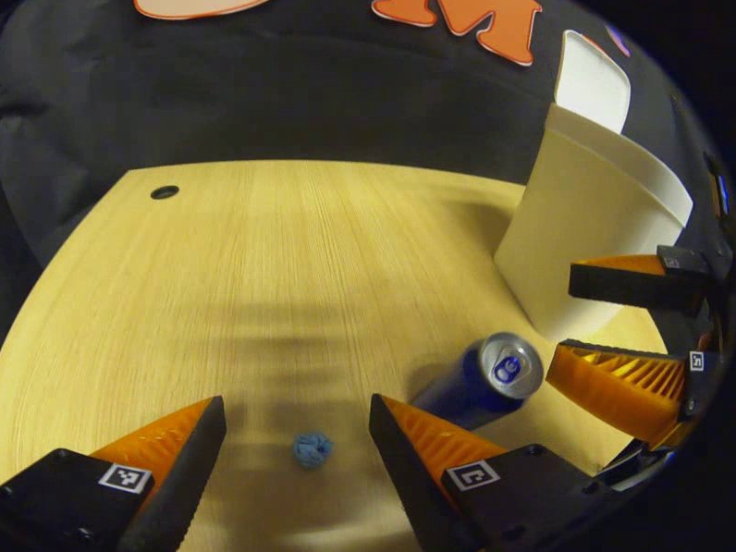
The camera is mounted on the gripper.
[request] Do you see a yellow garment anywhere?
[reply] No
